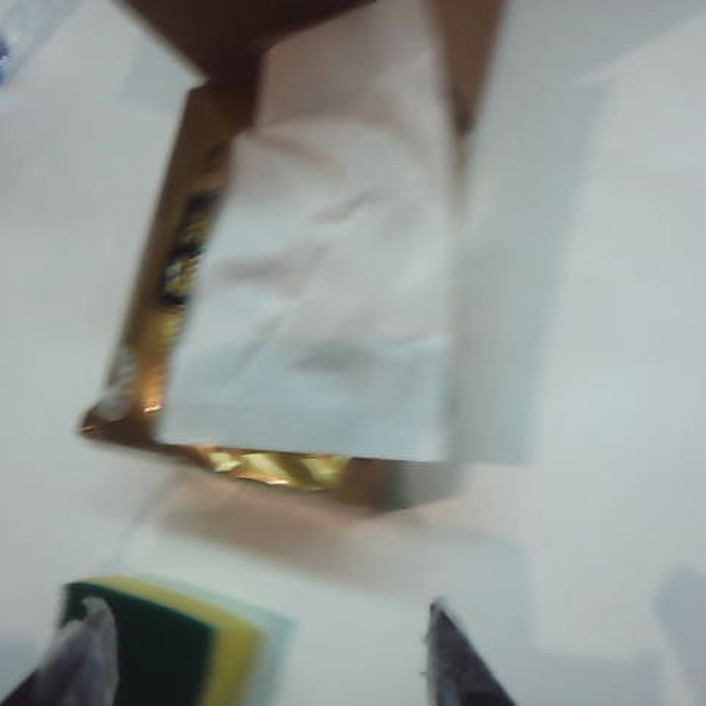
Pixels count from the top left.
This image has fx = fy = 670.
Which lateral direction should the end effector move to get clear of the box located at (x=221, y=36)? Right
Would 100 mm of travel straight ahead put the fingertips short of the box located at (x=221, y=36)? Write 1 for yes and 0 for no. 1
